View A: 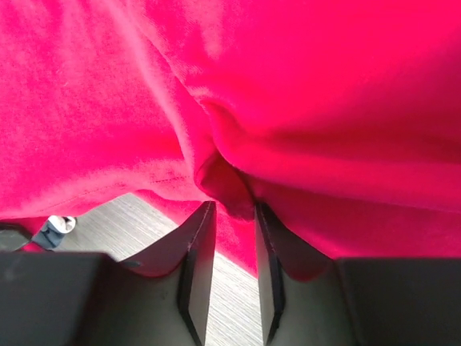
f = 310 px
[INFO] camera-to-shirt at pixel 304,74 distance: 104 millimeters
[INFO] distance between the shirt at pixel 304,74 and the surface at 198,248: 66 millimeters
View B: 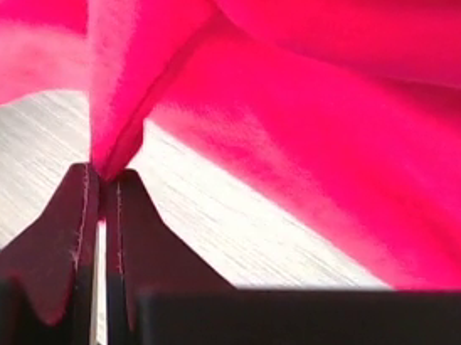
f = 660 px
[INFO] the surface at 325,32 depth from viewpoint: 129 millimeters
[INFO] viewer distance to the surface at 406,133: 148 millimeters
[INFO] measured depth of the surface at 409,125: 147 millimeters
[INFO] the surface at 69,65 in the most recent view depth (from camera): 172 millimeters
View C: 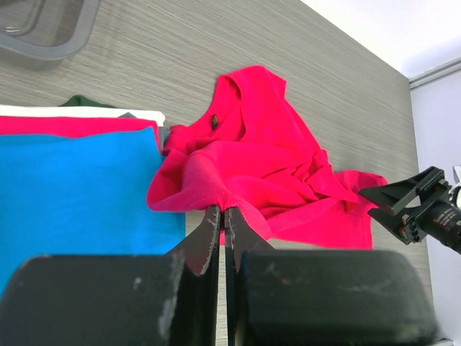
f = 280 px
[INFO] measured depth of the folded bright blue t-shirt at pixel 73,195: 244 millimeters
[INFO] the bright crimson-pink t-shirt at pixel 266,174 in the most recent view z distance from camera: 441 millimeters
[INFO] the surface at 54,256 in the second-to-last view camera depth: 86 millimeters
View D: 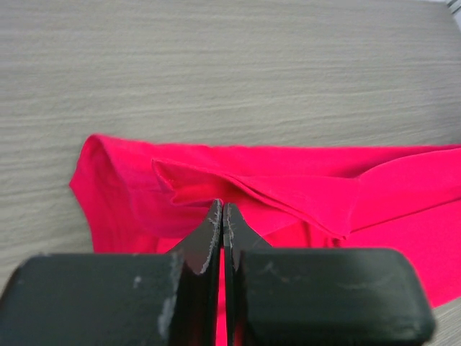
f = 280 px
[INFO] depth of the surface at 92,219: 242 millimeters
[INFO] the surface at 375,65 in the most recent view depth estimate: 437 millimeters
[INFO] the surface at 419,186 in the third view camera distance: 432 millimeters
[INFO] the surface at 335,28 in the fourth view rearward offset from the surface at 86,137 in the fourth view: 170 millimeters
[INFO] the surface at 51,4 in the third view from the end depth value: 163 millimeters
